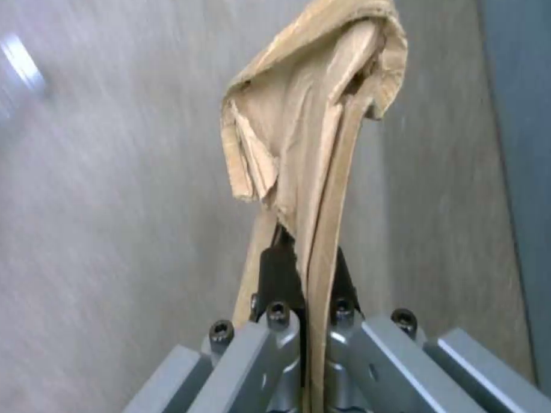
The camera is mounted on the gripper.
> What's the distance to the tan paper at column 311, row 131 from the camera position (cm)? Number only.
10.8
> between the point at column 441, row 92 and the point at column 153, row 345 which is further from camera
point at column 441, row 92
> The point at column 292, row 107 from the tan paper at column 311, row 131, distance (cm)? Number only.
1.6
> Which object lies further away from the lens, the point at column 292, row 107 or the point at column 462, row 89?
point at column 462, row 89
> Which sits in front relative to the camera, the point at column 162, row 33 or the point at column 501, row 35?
point at column 501, row 35
> From where this photo was taken, how far away is the point at column 193, row 314 (cm)? Number only.
26.5
